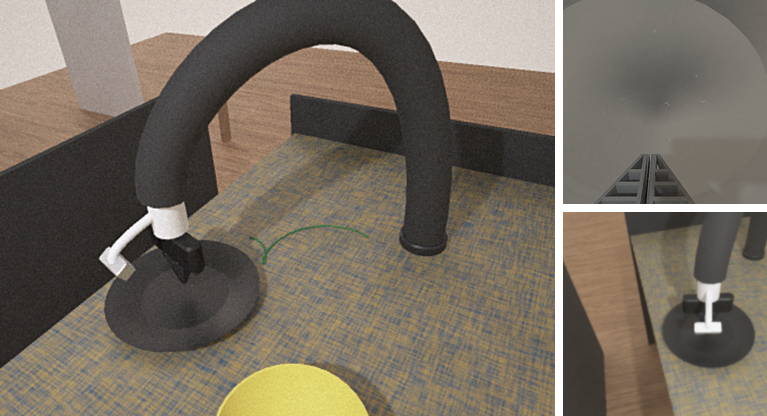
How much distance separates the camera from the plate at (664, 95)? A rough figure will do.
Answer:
125 millimeters
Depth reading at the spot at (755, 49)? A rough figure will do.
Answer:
110 millimeters
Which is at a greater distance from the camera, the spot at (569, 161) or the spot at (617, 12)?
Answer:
the spot at (569, 161)
